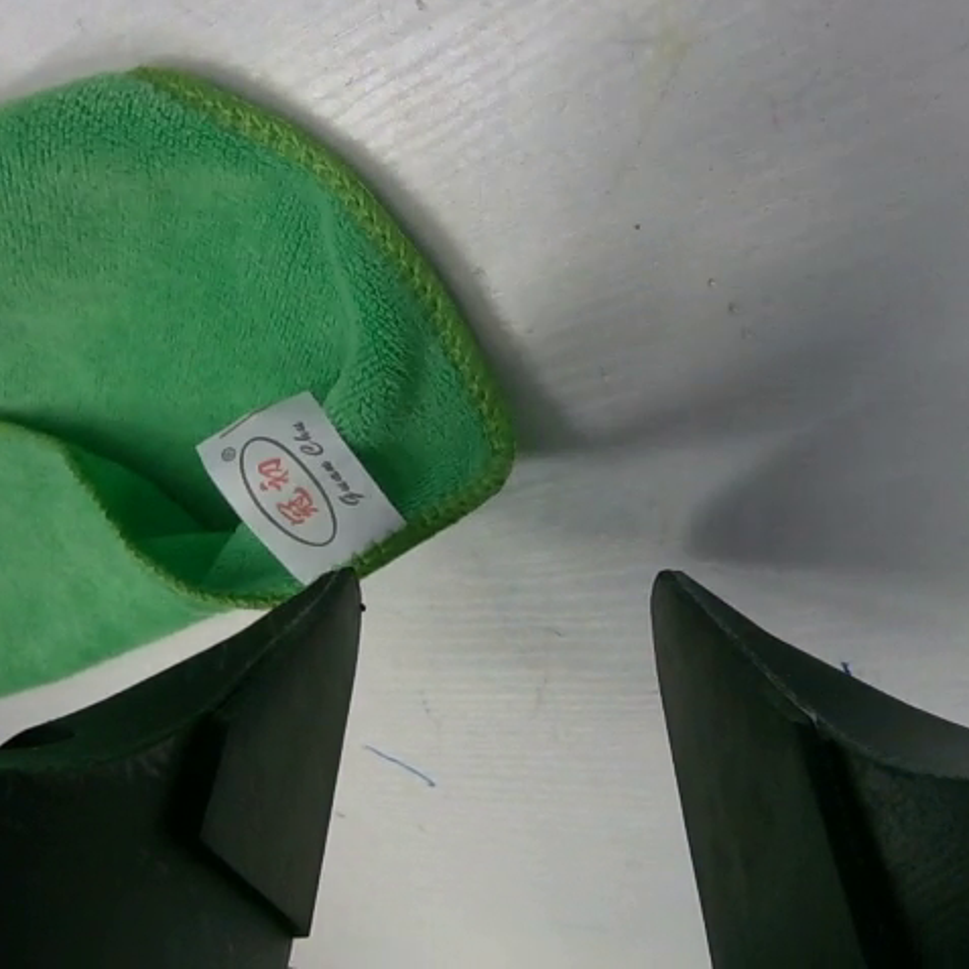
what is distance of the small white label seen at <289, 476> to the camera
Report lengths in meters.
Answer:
0.148
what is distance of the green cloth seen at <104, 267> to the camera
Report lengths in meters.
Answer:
0.166
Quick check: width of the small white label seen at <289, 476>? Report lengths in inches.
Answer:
0.9
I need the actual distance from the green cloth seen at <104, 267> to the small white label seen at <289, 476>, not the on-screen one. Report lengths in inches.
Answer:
2.6
